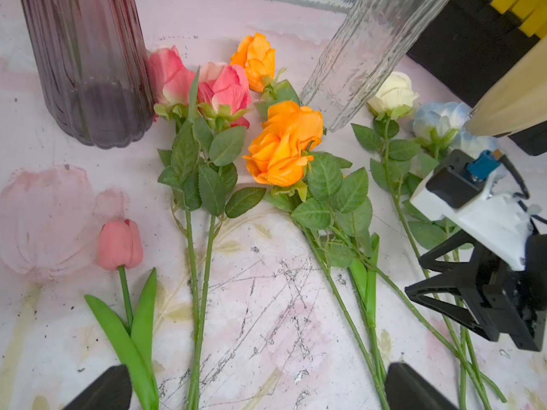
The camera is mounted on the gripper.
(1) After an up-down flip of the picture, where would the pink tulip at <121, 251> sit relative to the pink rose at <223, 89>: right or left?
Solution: Left.
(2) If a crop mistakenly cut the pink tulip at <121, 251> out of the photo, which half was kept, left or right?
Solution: Right.
